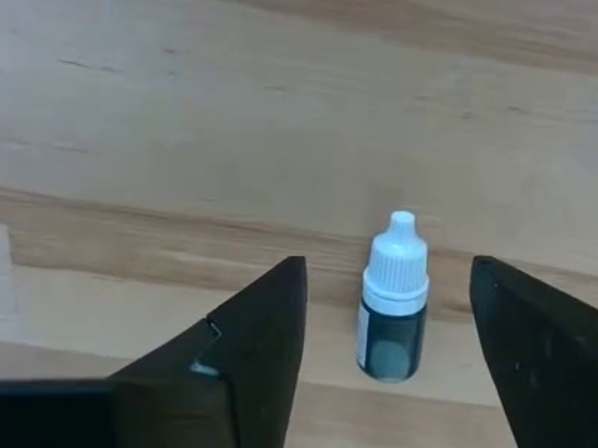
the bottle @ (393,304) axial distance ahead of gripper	1.1 cm.
